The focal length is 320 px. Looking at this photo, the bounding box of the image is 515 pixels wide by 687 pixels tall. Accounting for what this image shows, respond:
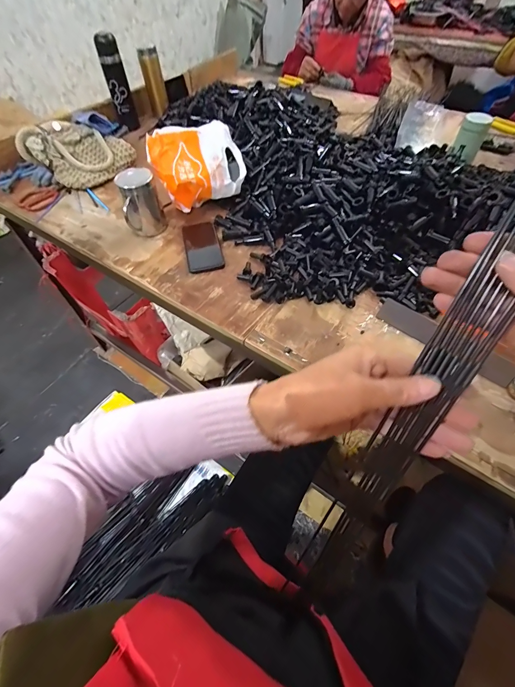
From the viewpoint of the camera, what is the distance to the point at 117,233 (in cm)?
72.1

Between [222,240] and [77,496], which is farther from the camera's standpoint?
[222,240]

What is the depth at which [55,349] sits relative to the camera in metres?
1.405

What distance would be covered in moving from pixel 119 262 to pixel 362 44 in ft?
4.464

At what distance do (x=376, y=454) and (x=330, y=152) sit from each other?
902mm

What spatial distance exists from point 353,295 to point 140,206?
485 millimetres

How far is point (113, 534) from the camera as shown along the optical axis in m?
0.978

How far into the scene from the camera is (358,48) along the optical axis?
126.4cm

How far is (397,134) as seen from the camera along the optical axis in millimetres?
847

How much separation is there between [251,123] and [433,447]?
38.40 inches

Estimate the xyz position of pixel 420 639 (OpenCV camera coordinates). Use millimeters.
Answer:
(184, 334, 358)

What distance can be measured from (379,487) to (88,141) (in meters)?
1.327

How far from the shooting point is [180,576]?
1.445ft

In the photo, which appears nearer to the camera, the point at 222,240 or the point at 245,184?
the point at 222,240

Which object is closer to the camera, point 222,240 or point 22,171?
point 222,240

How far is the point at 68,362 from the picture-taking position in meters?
1.375

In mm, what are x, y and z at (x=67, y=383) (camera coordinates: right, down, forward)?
(-803, 169, 1342)

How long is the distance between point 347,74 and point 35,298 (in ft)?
5.602

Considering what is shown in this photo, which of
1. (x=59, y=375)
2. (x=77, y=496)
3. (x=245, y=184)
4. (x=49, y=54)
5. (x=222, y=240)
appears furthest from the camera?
(x=49, y=54)

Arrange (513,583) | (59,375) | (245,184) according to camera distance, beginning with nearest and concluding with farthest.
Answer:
(245,184)
(513,583)
(59,375)

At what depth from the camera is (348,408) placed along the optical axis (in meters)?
0.226

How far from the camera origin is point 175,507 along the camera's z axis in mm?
1035

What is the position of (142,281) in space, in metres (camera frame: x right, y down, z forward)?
(-0.233, -0.125, 0.640)
